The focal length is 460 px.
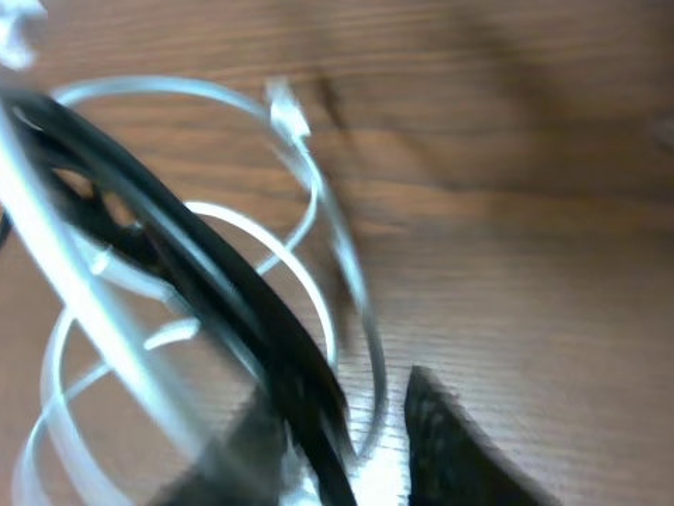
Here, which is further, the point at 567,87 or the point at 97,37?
the point at 97,37

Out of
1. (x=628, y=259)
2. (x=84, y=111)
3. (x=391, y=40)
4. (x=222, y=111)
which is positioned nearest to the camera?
(x=628, y=259)

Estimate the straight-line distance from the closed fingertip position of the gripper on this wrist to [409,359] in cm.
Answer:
11.9

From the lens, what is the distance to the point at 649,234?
185mm

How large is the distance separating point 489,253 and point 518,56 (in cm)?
9.0

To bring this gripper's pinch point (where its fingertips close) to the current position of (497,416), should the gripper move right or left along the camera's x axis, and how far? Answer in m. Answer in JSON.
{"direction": "right", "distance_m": 0.070}

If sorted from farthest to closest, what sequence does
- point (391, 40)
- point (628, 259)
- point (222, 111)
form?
point (222, 111) > point (391, 40) > point (628, 259)

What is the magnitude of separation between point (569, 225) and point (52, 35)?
0.323 m

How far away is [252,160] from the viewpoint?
239 millimetres

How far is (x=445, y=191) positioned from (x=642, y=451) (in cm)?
13.2

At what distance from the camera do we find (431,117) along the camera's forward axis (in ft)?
0.701

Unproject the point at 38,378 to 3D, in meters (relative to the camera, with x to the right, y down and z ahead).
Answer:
(-0.178, 0.075, 0.269)

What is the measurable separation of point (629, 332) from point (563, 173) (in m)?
0.071

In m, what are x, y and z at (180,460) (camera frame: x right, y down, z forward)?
(-0.082, 0.109, 0.238)

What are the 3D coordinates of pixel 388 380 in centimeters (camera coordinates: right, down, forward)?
(2.4, 5.9, 21.0)

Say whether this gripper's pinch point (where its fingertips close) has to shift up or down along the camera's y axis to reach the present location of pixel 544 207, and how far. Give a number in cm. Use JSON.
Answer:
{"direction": "up", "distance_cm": 5.4}

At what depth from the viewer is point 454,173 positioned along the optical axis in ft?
0.686

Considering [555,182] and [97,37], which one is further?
[97,37]

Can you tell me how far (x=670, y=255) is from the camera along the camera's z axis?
0.597ft

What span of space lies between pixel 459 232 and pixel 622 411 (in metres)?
0.097

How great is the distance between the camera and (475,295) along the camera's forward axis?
202mm

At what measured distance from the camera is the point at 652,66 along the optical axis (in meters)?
0.189

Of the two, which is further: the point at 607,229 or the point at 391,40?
the point at 391,40

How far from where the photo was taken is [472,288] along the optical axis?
20.3cm

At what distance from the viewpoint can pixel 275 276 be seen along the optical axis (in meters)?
0.230

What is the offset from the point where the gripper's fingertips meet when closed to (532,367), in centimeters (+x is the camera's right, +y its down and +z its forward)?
(8.4, 1.4, 9.8)

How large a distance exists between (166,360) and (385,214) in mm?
141
